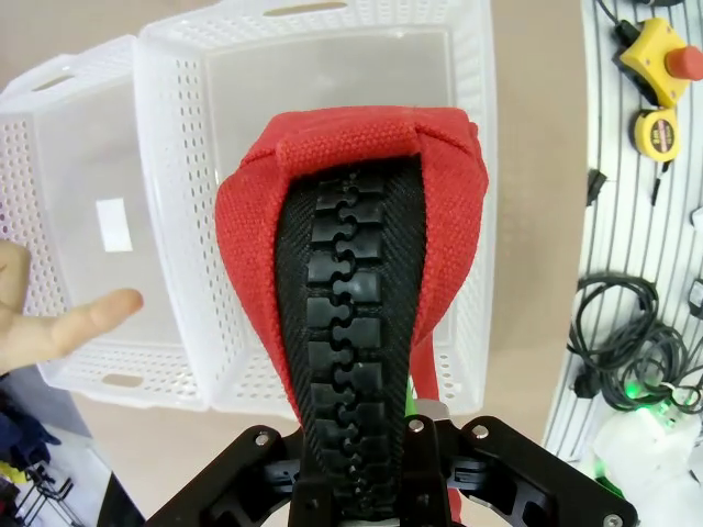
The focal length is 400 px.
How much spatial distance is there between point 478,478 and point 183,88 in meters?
0.29

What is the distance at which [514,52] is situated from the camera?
0.25 m

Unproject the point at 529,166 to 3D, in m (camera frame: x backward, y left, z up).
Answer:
(-0.278, -0.136, 0.080)

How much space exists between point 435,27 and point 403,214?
0.24 m

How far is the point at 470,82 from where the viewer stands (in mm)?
222

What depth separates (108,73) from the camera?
9.86 inches

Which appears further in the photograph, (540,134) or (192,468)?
(192,468)

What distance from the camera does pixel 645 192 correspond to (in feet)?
1.30

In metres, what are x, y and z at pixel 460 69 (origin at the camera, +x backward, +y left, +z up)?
(-0.239, -0.073, 0.135)

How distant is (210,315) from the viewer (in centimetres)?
29.9

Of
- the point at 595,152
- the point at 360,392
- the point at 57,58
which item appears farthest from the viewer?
the point at 595,152

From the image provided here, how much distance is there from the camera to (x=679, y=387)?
42.7cm

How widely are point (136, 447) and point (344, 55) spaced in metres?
0.53

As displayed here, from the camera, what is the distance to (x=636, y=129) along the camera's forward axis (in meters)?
0.35

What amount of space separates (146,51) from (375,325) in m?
0.24

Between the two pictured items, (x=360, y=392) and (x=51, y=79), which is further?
(x=51, y=79)

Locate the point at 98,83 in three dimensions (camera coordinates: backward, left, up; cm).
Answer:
(-27.2, 22.3, 16.3)

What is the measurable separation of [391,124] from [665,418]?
0.64m

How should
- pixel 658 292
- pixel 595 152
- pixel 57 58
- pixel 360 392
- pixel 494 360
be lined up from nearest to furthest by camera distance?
pixel 360 392, pixel 57 58, pixel 494 360, pixel 595 152, pixel 658 292

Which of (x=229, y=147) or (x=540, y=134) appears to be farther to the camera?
(x=229, y=147)

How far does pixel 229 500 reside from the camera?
0.275ft

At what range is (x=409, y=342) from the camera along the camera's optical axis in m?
0.07

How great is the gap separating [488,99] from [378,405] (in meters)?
0.19
